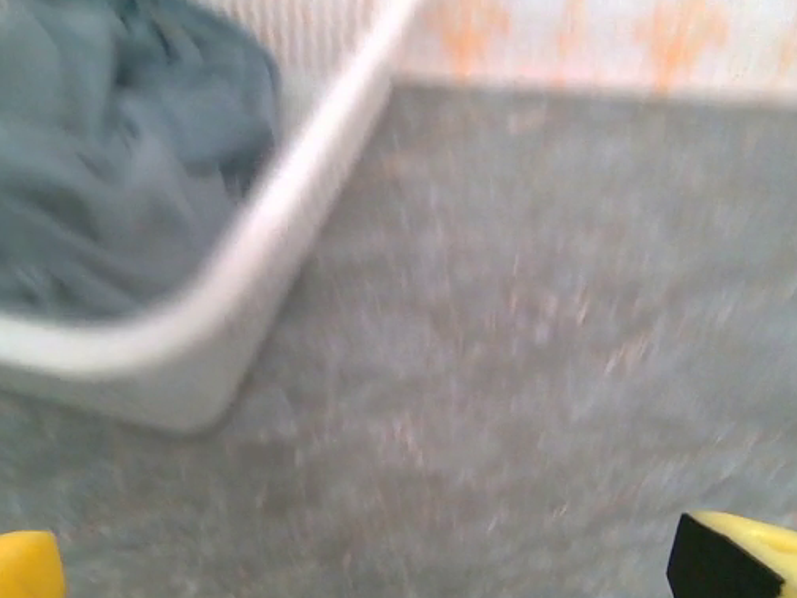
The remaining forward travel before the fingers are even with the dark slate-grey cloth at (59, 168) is 11.4 cm.
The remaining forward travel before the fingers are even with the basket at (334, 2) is 36.3 cm.
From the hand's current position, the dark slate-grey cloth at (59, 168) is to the left.
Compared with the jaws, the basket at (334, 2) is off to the left.
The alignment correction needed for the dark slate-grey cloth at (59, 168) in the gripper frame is 9.1 cm to the left and 3.2 cm up.
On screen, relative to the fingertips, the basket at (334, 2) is higher.
